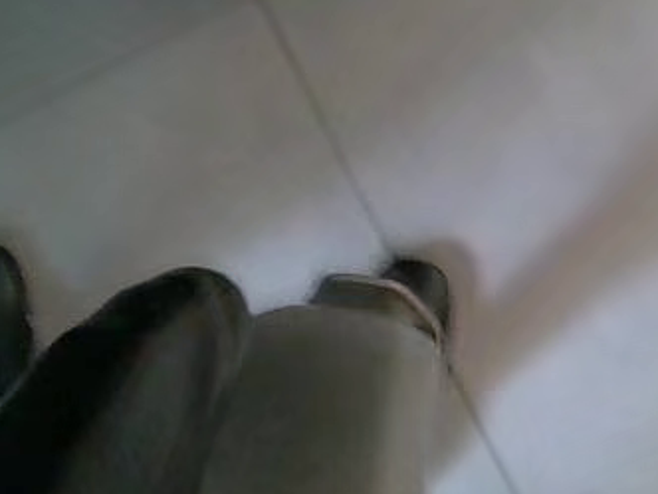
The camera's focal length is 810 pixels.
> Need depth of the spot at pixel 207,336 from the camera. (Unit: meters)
Around 0.094 meters.
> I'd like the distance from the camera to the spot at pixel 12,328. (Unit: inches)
Around 25.1 inches.
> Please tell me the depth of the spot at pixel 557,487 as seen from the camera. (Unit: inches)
Around 24.6 inches.
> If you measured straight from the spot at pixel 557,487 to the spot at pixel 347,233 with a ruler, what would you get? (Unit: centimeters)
Around 26.2 centimeters.
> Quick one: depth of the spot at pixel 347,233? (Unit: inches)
Around 24.6 inches.
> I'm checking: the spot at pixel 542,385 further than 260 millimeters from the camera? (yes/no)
Yes.
